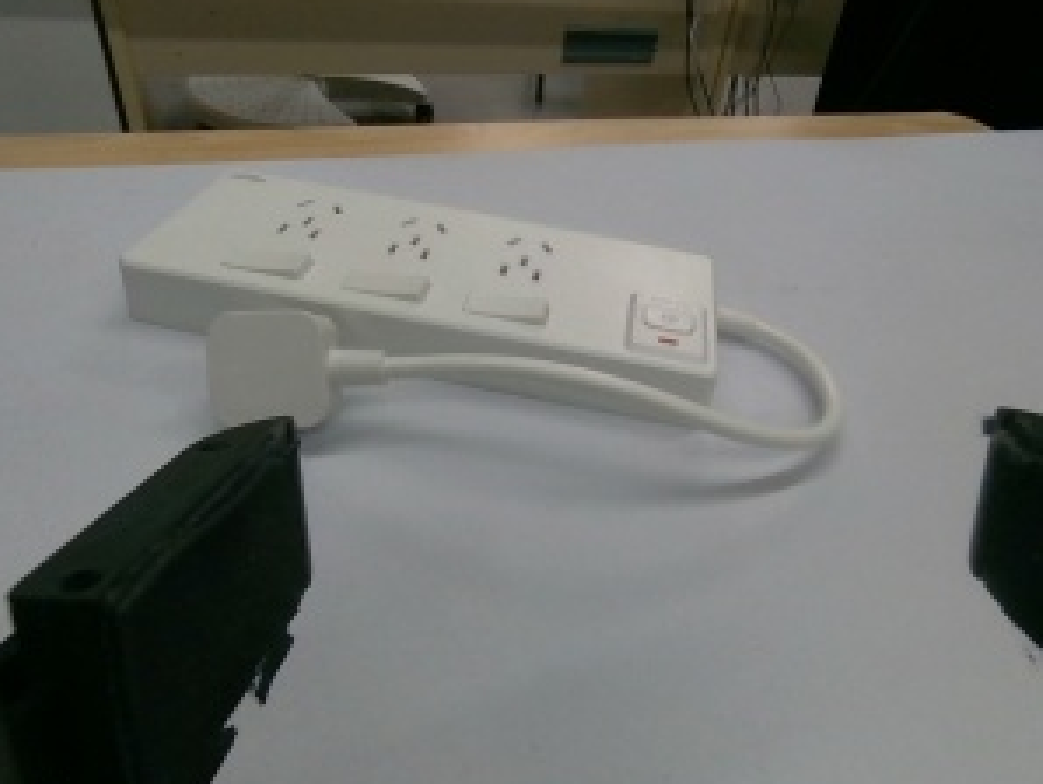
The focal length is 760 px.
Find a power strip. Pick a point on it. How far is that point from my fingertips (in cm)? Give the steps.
Where the fingertips would meet: at (625, 453), depth ≈ 11.4 cm
Power strip: at (432, 278), depth ≈ 28.1 cm
Ahead = object depth - fingertip depth = 28.1 - 11.4 = 16.7 cm
Right of the fingertips ≈ -5.7 cm
Down from the fingertips ≈ -5.4 cm
Straight-line distance = sqrt(ahead^2 + right^2 + down^2) = sqrt(16.7^2 + (-5.7)^2 + (-5.4)^2) = 18.5 cm
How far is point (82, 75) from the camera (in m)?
1.162
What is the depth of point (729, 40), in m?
1.630
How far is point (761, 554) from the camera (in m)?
0.233
